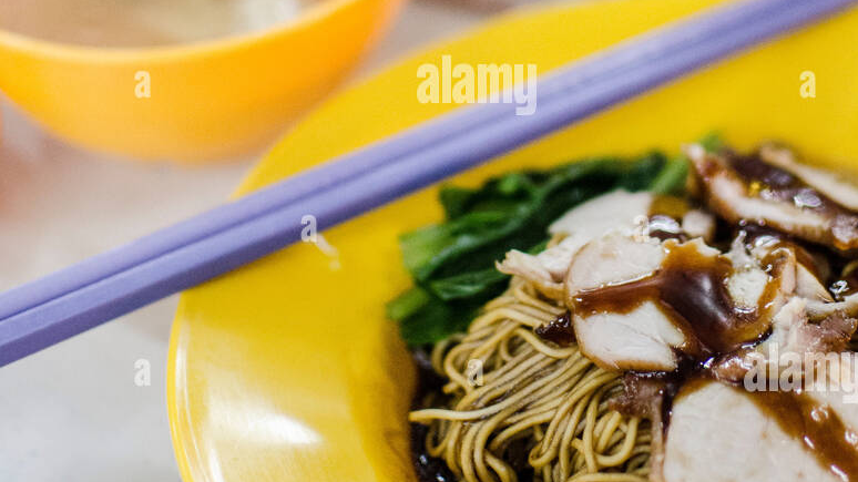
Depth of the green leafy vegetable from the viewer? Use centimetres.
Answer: 41.9
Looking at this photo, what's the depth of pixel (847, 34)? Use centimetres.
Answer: 44.1
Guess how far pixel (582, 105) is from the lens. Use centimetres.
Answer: 42.9
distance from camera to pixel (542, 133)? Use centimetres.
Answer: 42.7
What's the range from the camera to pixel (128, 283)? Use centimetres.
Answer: 39.5
